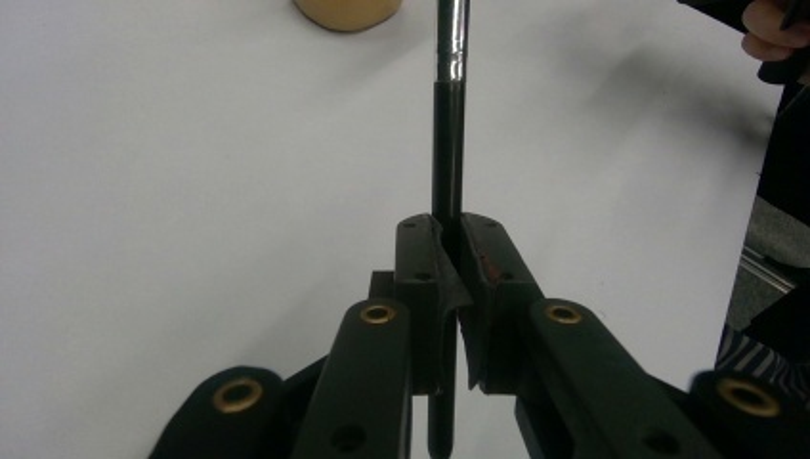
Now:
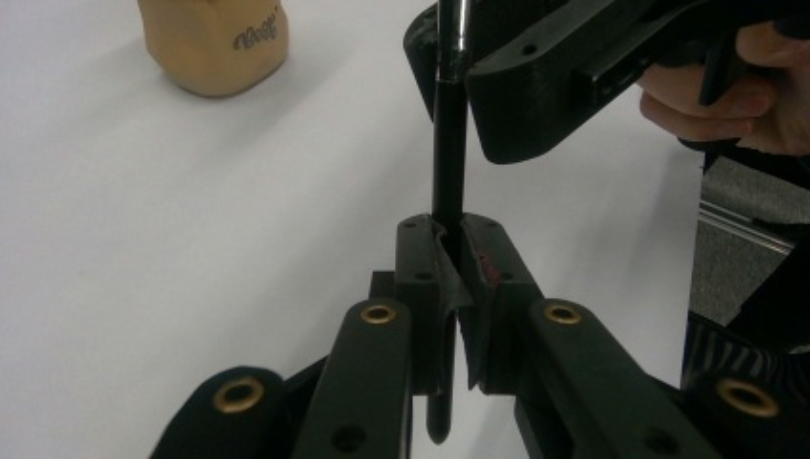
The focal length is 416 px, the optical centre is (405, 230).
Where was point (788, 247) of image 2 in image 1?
[790, 288]
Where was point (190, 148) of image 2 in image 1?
[314, 71]
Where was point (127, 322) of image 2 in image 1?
[265, 204]
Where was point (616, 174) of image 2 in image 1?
[681, 167]
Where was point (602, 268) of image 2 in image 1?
[662, 241]
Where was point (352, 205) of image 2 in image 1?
hidden
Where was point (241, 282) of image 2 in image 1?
[360, 191]
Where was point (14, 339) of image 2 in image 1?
[176, 199]
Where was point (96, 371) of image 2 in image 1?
[242, 238]
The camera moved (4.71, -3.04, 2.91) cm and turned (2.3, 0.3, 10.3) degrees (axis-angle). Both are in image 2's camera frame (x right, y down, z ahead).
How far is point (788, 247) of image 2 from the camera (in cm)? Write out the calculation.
Match in image 1: (790, 288)
Lens distortion: small
Without the rotation = (790, 288) rotated by (-2.3, -0.3, -10.3) degrees = (793, 235)
Shift in y = 235 - 247 = -12 px
Pixels from centre = 235 - 230 = 5 px
Depth = (focal length × move down - pixels from centre × move ahead) / shift = (416 × (-3.04) - 5 × 2.91) / (-12) = (-1264.64 - 14.55) / (-12) = -1279.19 / (-12) = 106.6 cm
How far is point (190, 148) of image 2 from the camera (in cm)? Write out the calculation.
Match in image 1: (314, 71)
Lens distortion: small
Without the rotation = (314, 71) rotated by (-2.3, -0.3, -10.3) degrees = (288, 108)
Shift in x = 288 - 190 = 98 px
Pixels from centre = 288 - 405 = -117 px
Depth = (focal length × move right - pixels from centre × move ahead) / shift = (416 × 4.71 - (-117) × 2.91) / 98 = (1959.36 - (-340.47)) / 98 = 2299.83 / 98 = 23.5 cm
